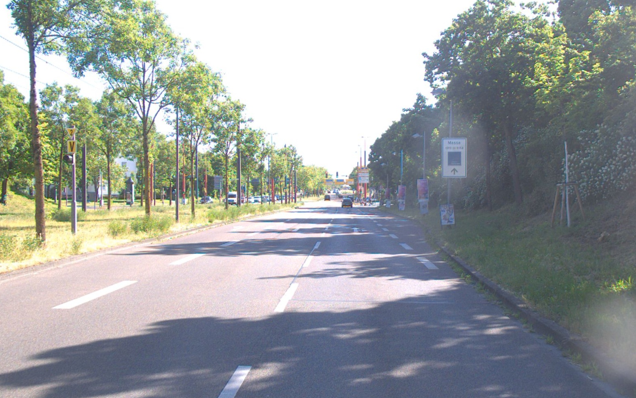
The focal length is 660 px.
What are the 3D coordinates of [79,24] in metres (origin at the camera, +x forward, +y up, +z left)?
(15.52, 3.85, 5.54)

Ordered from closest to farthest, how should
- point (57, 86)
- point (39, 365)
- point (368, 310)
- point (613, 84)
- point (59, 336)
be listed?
point (39, 365) → point (59, 336) → point (368, 310) → point (613, 84) → point (57, 86)

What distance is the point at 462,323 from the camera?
325 inches

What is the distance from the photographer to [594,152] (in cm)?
1927

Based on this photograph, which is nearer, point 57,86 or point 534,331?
point 534,331

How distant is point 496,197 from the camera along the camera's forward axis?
41554mm

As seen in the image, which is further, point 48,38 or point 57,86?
point 57,86

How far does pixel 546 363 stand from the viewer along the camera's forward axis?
6.19m

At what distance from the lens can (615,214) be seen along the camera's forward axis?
1664 centimetres

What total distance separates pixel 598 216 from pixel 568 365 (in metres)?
12.8

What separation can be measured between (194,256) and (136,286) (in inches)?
216

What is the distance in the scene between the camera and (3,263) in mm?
12796

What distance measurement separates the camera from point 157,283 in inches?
463

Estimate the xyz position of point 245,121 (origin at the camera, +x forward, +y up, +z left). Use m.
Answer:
(43.93, 4.93, 4.78)

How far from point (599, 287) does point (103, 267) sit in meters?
10.0

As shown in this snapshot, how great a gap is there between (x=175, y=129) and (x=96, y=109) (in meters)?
14.2

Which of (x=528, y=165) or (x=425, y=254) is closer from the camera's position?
(x=425, y=254)

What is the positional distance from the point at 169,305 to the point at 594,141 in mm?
14997

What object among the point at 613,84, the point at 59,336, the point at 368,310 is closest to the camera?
the point at 59,336

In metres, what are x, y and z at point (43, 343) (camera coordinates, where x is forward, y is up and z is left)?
(6.95, -1.43, 2.85)

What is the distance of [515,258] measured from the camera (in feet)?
46.1

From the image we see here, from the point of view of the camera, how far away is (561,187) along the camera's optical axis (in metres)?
22.1

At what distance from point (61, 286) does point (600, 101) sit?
58.3 feet
